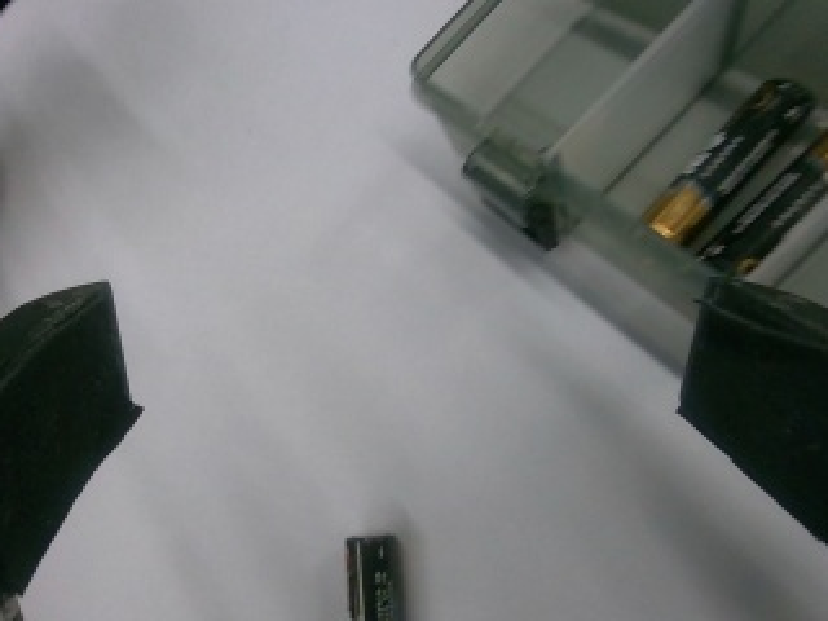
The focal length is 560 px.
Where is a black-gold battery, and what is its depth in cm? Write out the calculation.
Pixel: (780, 104)
Opposite edges: (713, 143), (749, 177)
Apparent size = √((749 - 713)² + (177 - 143)²) = 50 px
True size ≈ 1.2 cm
Distance = focal length × true size / apparent size = 560 × 1.2 / 50 = 13.4 cm
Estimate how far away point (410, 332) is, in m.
0.173
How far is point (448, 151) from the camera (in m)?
0.186
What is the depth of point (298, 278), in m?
0.196
